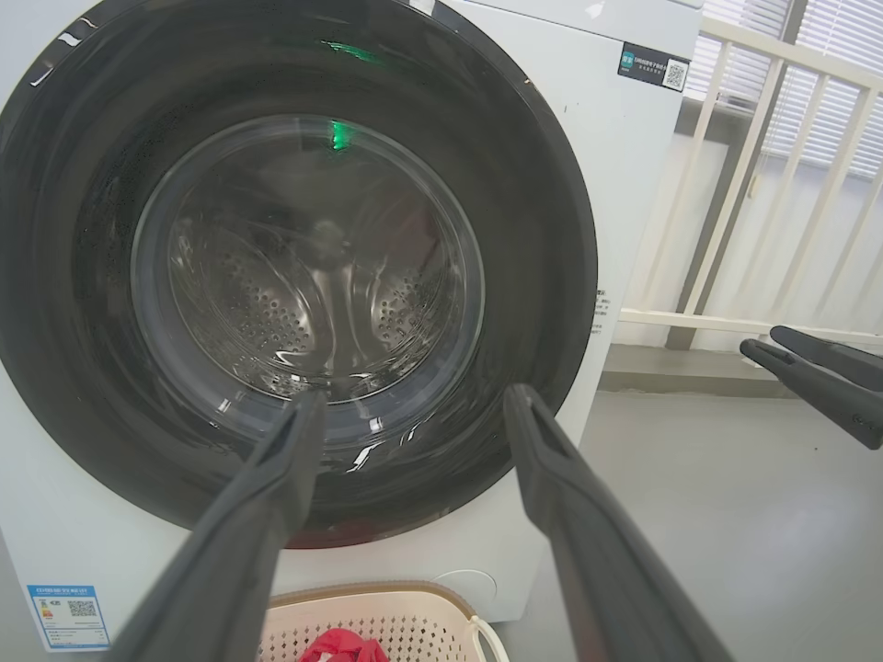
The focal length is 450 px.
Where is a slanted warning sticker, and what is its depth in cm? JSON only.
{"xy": [67, 610], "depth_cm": 47.7}
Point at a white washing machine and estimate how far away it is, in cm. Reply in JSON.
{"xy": [264, 199], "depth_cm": 38.1}
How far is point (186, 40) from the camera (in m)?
0.273
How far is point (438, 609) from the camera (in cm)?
52.9
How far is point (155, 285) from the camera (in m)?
0.390
